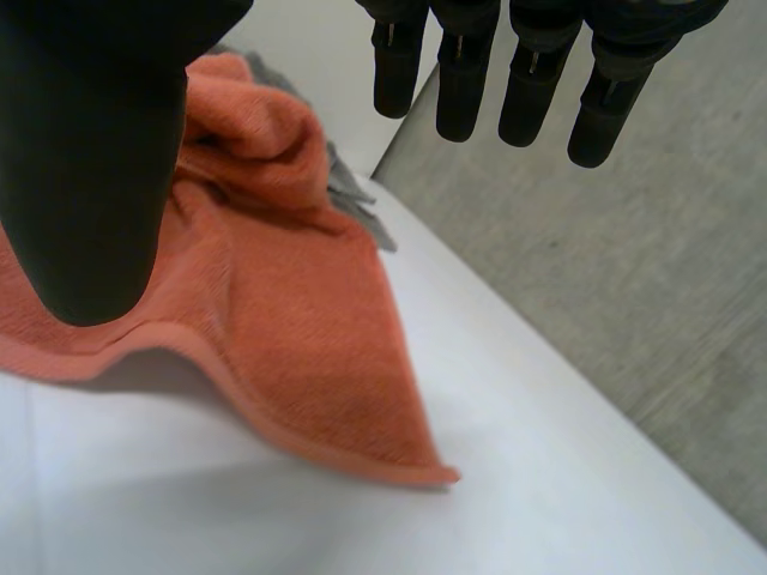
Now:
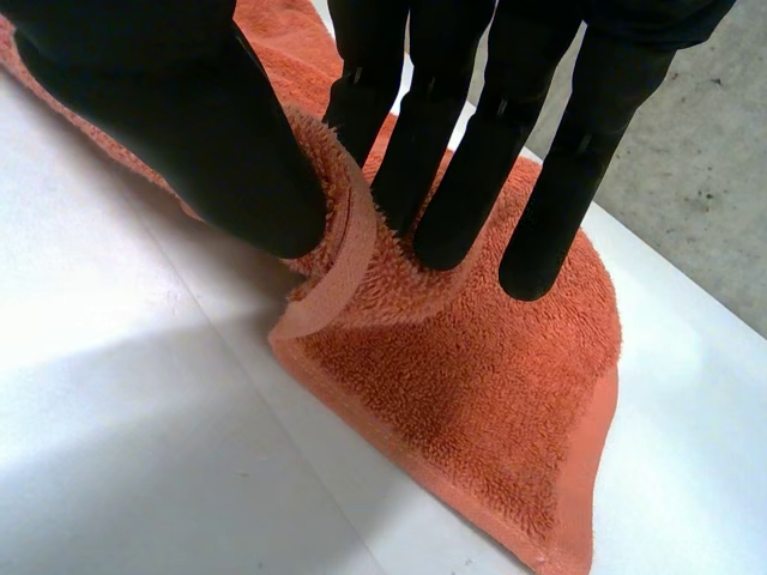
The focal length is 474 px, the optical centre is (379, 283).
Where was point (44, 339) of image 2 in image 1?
out of view
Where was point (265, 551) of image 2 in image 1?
out of view
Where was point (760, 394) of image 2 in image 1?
out of view
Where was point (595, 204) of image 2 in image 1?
[740, 529]
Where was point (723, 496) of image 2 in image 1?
out of view
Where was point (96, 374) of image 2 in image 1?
out of view
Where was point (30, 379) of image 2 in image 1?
out of view
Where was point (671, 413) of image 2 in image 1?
out of view
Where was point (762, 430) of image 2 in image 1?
out of view
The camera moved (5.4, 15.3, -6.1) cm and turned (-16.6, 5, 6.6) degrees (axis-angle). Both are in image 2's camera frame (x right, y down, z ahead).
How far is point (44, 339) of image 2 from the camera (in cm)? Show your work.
In image 1: out of view, so can't triangulate
Estimated depth ~ 13.5 cm
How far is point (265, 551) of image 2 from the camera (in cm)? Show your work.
In image 1: out of view, so can't triangulate
Estimated depth ~ 12.3 cm
